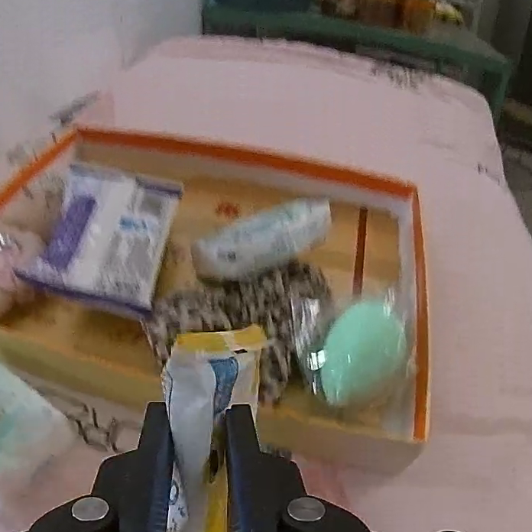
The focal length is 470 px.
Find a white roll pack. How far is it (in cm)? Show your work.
Position in the image: (265, 231)
Edge pixels: (195, 267), (331, 215)
Size in the image = √((331 − 195)² + (267 − 215)²) = 146 px
Actual size ≈ 8.7 cm
Depth = focal length × actual size ÷ size in the image = 470 × 8.7 ÷ 146 = 28.0 cm
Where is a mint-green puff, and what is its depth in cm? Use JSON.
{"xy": [364, 353], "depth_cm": 21.4}
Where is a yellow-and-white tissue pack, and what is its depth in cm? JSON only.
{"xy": [212, 376], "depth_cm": 10.9}
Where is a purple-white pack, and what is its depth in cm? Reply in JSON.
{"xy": [105, 238], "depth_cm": 26.5}
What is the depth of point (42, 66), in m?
0.493
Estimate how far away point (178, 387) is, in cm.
10.7
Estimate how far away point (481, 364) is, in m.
0.255
